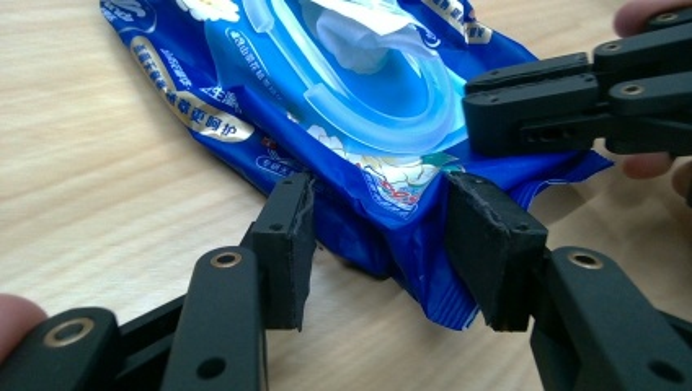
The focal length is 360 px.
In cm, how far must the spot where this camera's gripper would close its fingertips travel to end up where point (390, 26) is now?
6.3

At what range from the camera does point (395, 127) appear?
11.5 cm

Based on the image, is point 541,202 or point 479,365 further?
point 541,202

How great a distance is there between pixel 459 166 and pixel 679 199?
136 mm

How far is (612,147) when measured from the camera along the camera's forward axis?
4.48 inches

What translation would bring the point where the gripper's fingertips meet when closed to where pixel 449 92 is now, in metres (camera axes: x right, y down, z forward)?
(0.030, -0.047, 0.020)

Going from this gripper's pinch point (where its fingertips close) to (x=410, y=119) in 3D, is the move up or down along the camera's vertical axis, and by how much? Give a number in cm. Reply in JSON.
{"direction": "up", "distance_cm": 3.3}

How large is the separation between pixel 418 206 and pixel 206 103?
69 millimetres

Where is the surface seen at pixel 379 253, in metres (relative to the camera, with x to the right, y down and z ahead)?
(0.009, 0.016, 0.101)

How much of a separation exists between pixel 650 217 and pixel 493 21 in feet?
0.449

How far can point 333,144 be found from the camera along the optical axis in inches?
4.13

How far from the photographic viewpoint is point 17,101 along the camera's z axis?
4.61 inches

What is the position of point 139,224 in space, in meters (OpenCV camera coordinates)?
(-0.062, 0.008, 0.105)

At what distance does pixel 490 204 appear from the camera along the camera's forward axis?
0.077 m

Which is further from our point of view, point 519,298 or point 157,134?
point 157,134

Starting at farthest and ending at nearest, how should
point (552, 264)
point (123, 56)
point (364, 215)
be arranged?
1. point (123, 56)
2. point (364, 215)
3. point (552, 264)

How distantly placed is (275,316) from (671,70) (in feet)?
0.482

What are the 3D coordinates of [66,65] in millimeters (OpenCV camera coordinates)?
(-102, -48, 129)

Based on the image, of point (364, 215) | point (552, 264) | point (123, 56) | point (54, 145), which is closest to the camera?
point (552, 264)

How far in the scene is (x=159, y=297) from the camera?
9.6cm

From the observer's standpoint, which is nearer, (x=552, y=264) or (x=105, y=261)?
(x=552, y=264)

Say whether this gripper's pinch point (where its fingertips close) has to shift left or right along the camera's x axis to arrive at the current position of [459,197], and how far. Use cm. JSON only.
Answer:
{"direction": "right", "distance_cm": 1.8}

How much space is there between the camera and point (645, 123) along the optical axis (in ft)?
0.319

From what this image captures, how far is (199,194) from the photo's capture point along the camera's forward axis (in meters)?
0.114

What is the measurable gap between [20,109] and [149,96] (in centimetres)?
3.8

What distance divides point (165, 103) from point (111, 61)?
31 millimetres

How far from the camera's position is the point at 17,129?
112 mm
